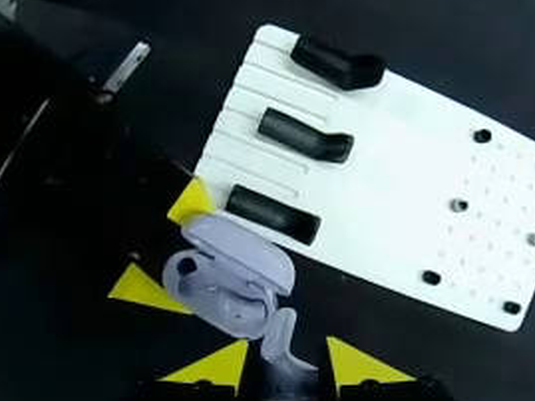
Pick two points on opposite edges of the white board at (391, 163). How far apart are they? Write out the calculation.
True size: about 15.8 cm
Edges: (348, 273), (422, 87)
Apparent size = sqrt((422 - 348)^2 + (273 - 87)^2) = 200 px
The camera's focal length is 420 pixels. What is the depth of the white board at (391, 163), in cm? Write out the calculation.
Depth = focal length * true size / apparent size = 420 * 15.8 / 200 = 33.2 cm
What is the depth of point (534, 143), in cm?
31.9
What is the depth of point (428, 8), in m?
0.329
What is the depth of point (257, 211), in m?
0.291
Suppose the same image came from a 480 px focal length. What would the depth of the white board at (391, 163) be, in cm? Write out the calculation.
Depth = focal length * true size / apparent size = 480 * 15.8 / 200 = 37.9 cm
